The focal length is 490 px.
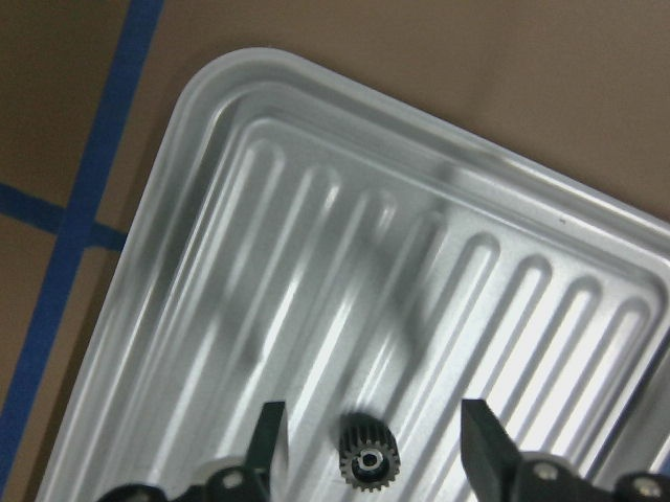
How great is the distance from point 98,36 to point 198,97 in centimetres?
4.1

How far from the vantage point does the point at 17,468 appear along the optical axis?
18.1 centimetres

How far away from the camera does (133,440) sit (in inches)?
7.05

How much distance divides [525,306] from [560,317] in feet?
0.045

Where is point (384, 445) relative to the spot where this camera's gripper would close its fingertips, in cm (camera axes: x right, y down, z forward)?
(0.5, 0.9, 0.8)

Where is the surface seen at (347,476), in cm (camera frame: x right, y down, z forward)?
(0.4, 7.8, 17.0)

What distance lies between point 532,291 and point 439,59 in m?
0.086

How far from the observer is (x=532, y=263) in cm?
17.0

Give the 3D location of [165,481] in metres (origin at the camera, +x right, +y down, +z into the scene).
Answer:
(-0.064, 0.086, 0.182)

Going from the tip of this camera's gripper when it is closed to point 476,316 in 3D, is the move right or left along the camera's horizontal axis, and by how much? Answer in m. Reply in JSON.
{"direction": "right", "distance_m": 0.038}

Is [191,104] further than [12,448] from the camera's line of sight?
No

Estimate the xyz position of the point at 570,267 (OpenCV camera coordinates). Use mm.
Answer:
(82, 5, 170)

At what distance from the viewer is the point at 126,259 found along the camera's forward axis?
0.527 ft

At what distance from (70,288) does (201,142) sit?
2.76 inches

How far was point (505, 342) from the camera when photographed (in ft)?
0.574

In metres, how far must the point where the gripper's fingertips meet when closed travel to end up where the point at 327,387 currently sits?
0.024

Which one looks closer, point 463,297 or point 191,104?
point 191,104

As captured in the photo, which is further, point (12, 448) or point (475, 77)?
point (12, 448)

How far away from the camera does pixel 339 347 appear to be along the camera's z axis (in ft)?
0.571

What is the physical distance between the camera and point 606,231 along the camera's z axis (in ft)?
0.551

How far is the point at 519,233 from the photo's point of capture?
168mm

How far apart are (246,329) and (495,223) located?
0.094 m

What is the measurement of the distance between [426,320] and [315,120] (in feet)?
0.259

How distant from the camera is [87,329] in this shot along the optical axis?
0.173 meters

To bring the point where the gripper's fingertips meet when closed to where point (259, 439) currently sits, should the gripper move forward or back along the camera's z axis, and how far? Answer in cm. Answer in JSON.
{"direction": "back", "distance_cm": 3.0}
